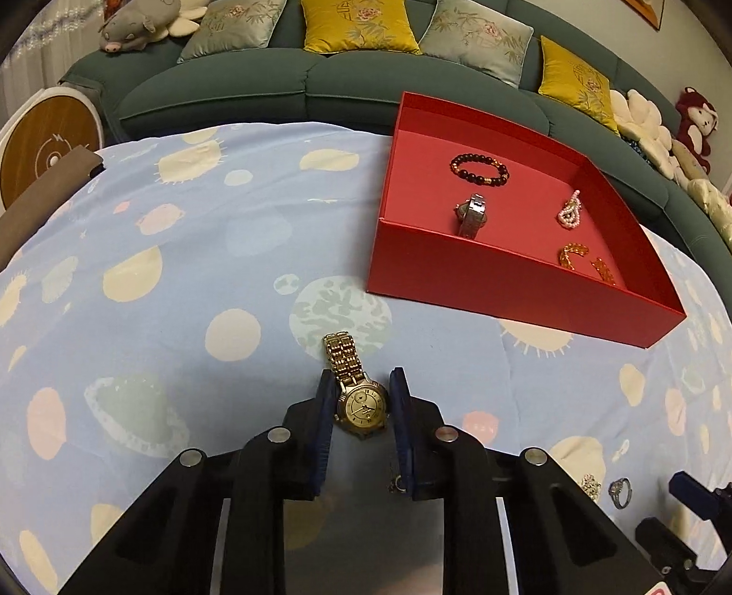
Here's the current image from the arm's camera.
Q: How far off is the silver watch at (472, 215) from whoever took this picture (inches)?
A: 7.1 in.
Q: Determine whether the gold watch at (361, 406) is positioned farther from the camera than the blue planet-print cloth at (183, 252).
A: No.
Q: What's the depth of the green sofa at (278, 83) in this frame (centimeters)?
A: 61.6 cm.
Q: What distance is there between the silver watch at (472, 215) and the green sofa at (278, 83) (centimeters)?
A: 74.8 cm.
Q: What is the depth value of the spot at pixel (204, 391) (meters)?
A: 0.116 m.
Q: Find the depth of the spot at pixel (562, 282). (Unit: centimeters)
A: 12.4 cm.
